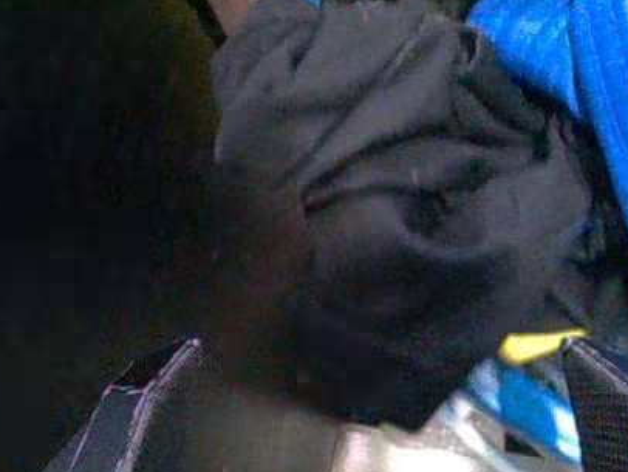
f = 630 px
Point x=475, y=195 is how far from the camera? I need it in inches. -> 6.8 inches
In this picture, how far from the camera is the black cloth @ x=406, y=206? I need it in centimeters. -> 17.2 centimeters
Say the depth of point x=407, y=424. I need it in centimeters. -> 18.7 centimeters
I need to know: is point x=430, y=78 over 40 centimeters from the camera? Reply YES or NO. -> NO
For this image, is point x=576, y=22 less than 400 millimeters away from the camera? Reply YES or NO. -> YES
